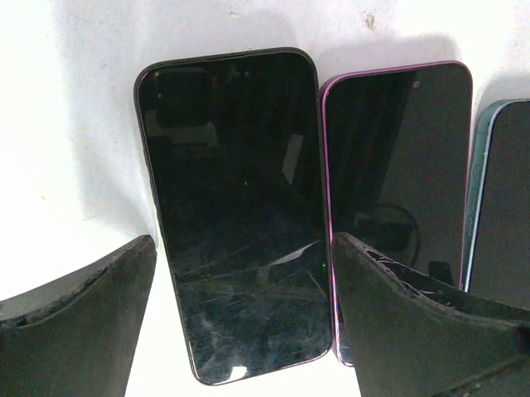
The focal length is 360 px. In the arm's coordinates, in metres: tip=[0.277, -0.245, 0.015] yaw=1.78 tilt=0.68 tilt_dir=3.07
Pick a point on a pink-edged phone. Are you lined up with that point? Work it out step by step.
Pink-edged phone: at (394, 165)
Where the gripper would land if it went straight down: (235, 238)
Error right in the image ≈ 0.073 m
Error up in the image ≈ 0.029 m
Image right, in the arm's axes = (cos(yaw), sin(yaw)) = (cos(1.78), sin(1.78)) = (-0.208, 0.978)
Image up, in the arm's axes = (-sin(yaw), cos(yaw)) = (-0.978, -0.208)
Move = error right * image right + error up * image up = 0.073 * (-0.208, 0.978) + 0.029 * (-0.978, -0.208) = (-0.044, 0.065) m
Target = tip + move = (0.277, -0.245) + (-0.044, 0.065) = (0.233, -0.180) m
Distance to move = sqrt((-0.044)^2 + 0.065^2) = 0.078 m
Lined up (within 0.02 m)? 0.078 >= 0.02, so no
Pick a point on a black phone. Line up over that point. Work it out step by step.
Black phone: at (237, 207)
Where the gripper would land if it went straight down: (235, 238)
Error right in the image ≈ 0.001 m
Error up in the image ≈ 0.013 m
Image right, in the arm's axes = (cos(yaw), sin(yaw)) = (cos(1.78), sin(1.78)) = (-0.208, 0.978)
Image up, in the arm's axes = (-sin(yaw), cos(yaw)) = (-0.978, -0.208)
Move = error right * image right + error up * image up = 0.001 * (-0.208, 0.978) + 0.013 * (-0.978, -0.208) = (-0.013, -0.002) m
Target = tip + move = (0.277, -0.245) + (-0.013, -0.002) = (0.264, -0.247) m
Distance to move = sqrt((-0.013)^2 + (-0.002)^2) = 0.013 m
Lined up already (within 0.02 m)? 0.013 < 0.02, so yes
